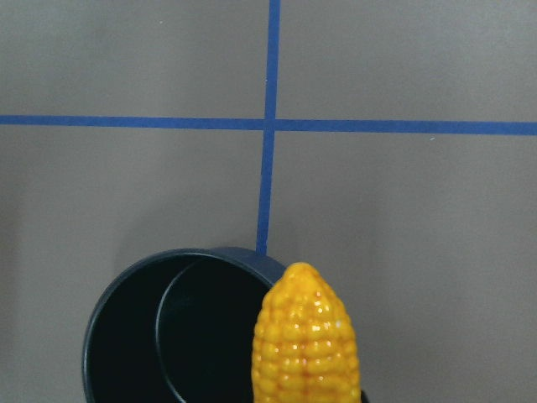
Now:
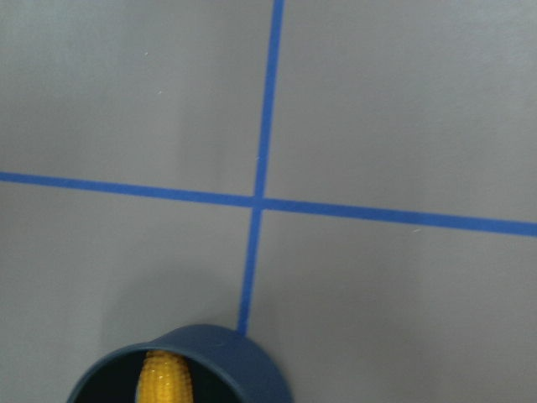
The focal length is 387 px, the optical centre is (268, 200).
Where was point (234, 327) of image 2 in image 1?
[254, 248]
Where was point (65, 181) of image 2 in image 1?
[66, 120]
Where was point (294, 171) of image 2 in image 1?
[305, 90]
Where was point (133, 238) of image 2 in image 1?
[142, 171]
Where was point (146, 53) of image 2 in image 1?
out of view
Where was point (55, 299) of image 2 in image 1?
[63, 241]
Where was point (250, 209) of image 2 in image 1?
[262, 131]
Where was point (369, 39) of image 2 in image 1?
out of view
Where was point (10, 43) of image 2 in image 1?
out of view
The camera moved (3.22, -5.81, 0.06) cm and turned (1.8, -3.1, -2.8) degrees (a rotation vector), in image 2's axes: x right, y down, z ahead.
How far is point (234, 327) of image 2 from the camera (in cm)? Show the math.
Match in image 1: (254, 248)
Lens distortion: small
Without the rotation = (254, 248) rotated by (-1.8, 3.1, 2.8) degrees = (272, 260)
Shift in y = 260 - 327 = -67 px
Pixels from centre = 260 - 200 = 60 px
Depth = (focal length * move down - pixels from centre * move ahead) / shift = (387 * (-5.81) - 60 * 0.06) / (-67) = (-2248.47 - 3.6) / (-67) = -2252.07 / (-67) = 33.6 cm
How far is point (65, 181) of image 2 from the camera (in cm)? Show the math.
Match in image 1: (66, 120)
Lens distortion: small
Without the rotation = (66, 120) rotated by (-1.8, 3.1, 2.8) degrees = (97, 126)
Shift in y = 126 - 181 = -55 px
Pixels from centre = 126 - 200 = -74 px
Depth = (focal length * move down - pixels from centre * move ahead) / shift = (387 * (-5.81) - (-74) * 0.06) / (-55) = (-2248.47 - (-4.44)) / (-55) = -2244.03 / (-55) = 40.8 cm
